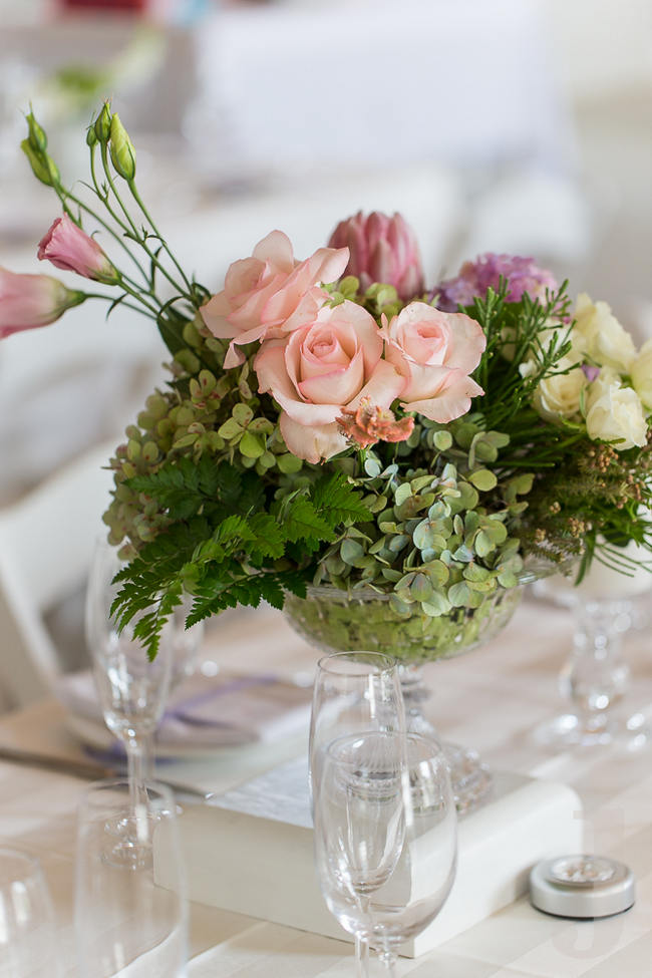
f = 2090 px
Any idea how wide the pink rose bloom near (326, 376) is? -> ~8 centimeters
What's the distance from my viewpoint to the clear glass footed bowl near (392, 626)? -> ~134 centimeters
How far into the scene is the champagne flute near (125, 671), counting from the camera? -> ~148 centimeters
